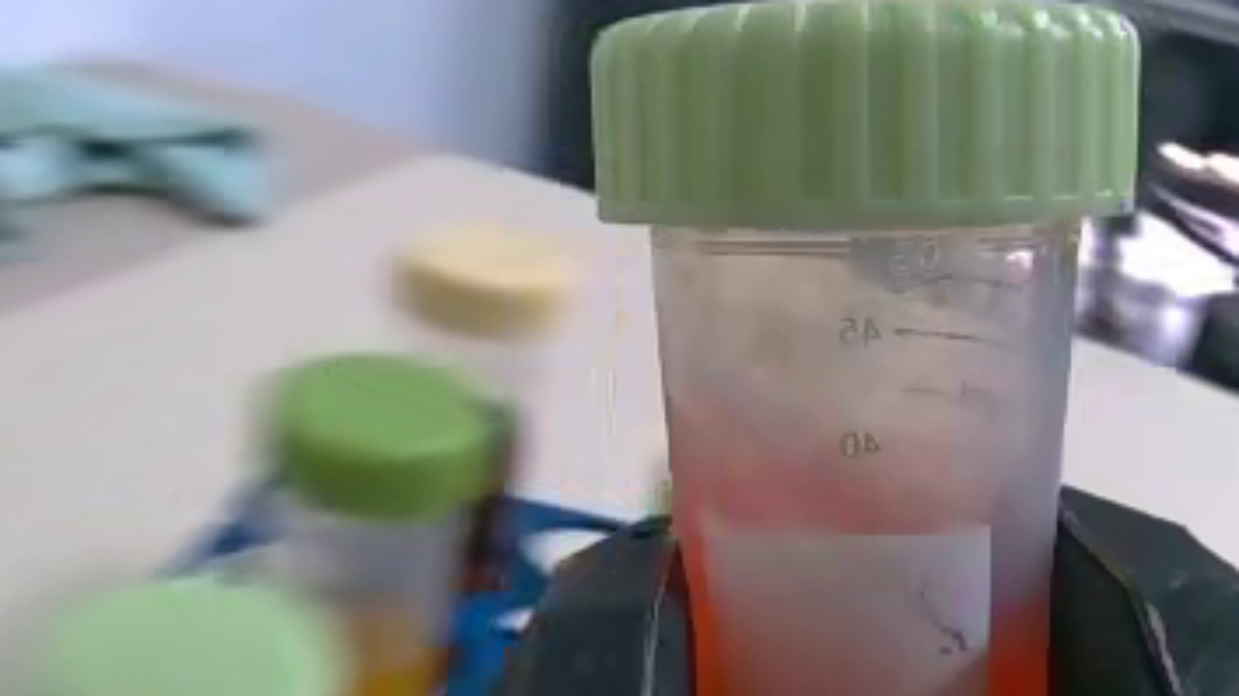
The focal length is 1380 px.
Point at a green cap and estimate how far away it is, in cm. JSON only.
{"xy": [848, 110], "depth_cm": 7.4}
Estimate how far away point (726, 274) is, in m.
0.082
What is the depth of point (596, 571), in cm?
8.6
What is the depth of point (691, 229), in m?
0.080
